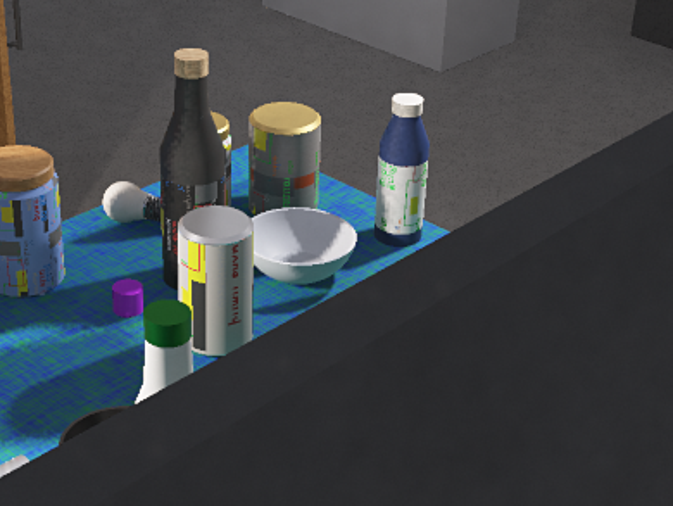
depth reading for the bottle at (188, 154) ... 1.23m
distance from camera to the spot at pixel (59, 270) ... 1.29m
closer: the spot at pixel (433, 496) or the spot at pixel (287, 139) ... The spot at pixel (433, 496)
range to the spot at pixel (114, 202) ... 1.39m
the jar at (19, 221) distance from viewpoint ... 1.23m
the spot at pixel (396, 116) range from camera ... 1.34m
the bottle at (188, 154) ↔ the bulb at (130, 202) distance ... 0.18m
